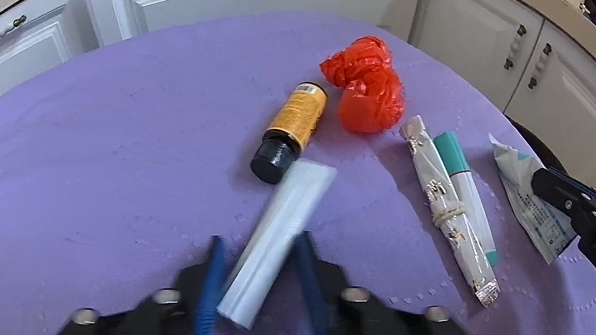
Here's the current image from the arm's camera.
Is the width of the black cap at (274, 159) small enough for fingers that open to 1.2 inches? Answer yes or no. yes
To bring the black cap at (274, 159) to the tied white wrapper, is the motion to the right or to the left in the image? right
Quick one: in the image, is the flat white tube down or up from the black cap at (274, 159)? down
